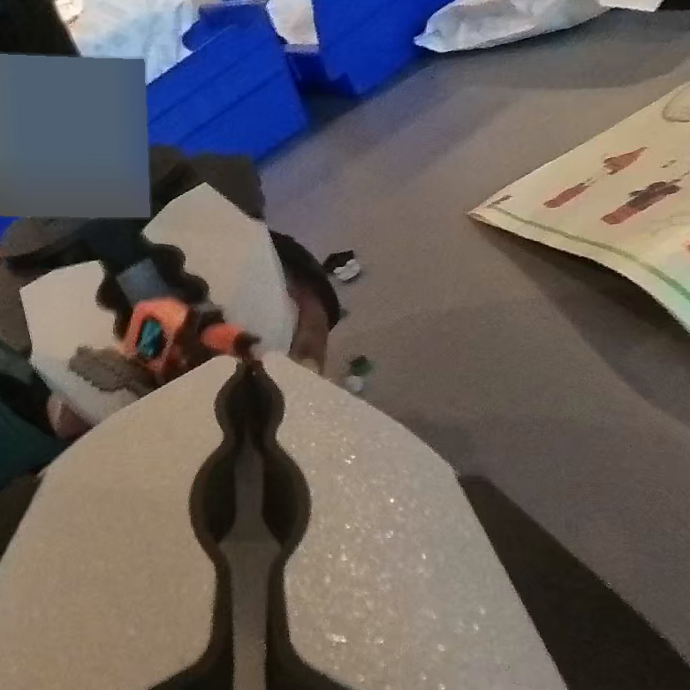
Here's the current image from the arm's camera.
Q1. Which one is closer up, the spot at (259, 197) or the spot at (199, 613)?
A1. The spot at (199, 613)

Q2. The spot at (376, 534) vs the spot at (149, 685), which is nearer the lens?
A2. The spot at (149, 685)

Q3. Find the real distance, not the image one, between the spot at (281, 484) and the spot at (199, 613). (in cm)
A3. 3.0 cm

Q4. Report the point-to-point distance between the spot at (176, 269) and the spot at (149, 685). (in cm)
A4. 15.0 cm

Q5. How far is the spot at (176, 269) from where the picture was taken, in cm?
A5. 20.1 cm

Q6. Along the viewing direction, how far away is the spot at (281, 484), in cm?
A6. 10.0 cm

